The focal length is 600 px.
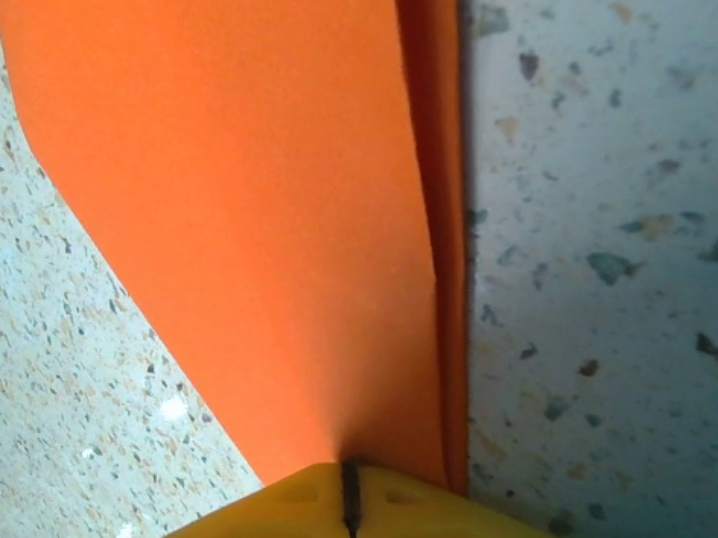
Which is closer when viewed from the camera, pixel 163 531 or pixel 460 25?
pixel 460 25

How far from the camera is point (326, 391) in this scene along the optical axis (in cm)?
8.7

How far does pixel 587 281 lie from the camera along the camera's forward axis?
0.200 ft

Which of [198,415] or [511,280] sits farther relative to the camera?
[198,415]

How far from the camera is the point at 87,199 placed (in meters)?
0.113

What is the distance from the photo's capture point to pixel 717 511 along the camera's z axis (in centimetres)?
6.0

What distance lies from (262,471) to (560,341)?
0.214ft

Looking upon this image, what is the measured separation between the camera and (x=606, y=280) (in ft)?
0.196

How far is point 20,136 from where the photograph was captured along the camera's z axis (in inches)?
4.82

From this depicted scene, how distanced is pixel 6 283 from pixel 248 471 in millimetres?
89

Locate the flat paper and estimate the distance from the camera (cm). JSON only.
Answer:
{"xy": [256, 163], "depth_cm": 8.0}

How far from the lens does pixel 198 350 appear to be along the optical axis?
10.7 centimetres

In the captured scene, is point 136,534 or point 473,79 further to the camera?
point 136,534

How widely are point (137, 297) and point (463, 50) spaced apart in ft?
0.267

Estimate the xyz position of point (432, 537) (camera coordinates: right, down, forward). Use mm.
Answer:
(9, 32, 70)

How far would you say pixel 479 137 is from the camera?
2.47 inches

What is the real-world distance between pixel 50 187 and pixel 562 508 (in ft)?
0.366

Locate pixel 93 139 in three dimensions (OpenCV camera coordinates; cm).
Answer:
(-4.7, -2.3, 10.5)
